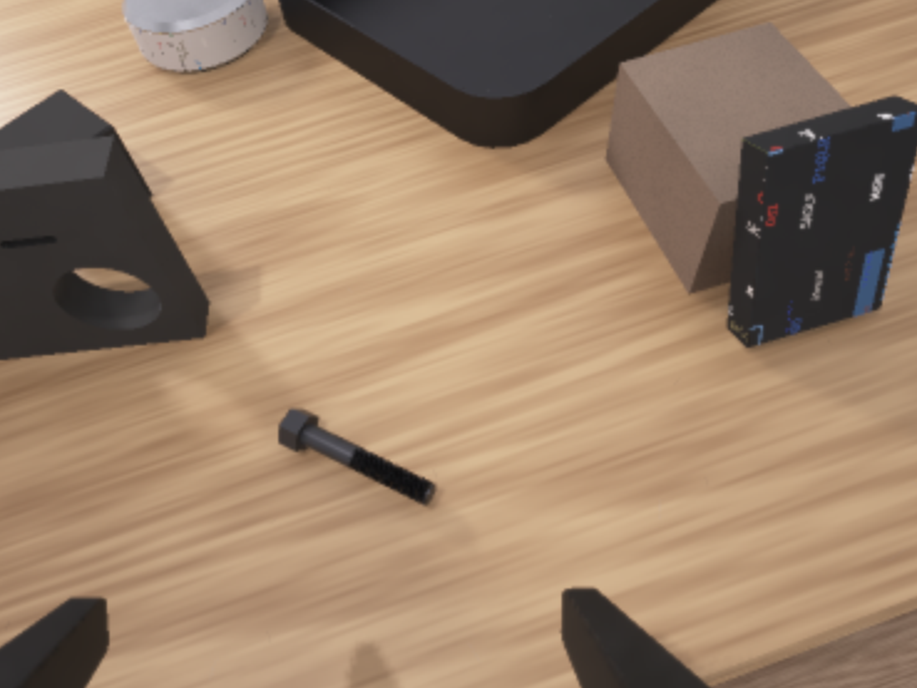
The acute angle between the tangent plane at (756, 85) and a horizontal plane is 0°.
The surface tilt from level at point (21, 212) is 90°.
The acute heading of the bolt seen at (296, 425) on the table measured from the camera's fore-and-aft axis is 58°.
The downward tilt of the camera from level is 57°.
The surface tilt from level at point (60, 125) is 0°.
